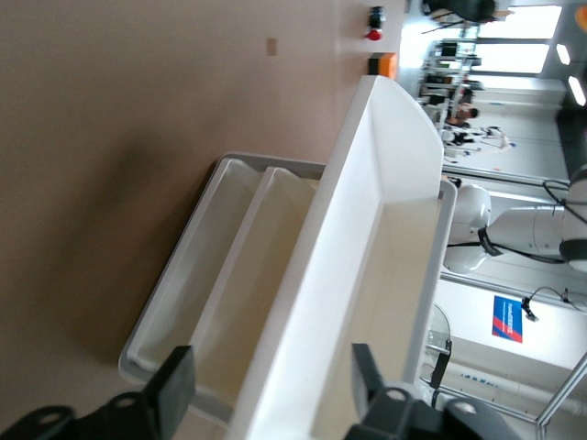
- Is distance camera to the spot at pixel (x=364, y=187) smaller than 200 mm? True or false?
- false
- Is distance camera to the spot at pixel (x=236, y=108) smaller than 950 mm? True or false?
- true
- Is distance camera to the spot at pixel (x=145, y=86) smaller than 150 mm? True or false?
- false
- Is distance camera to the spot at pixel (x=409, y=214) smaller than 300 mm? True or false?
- false
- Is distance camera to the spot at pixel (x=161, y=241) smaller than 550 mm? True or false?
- true
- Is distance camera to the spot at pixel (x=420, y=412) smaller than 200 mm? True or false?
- true
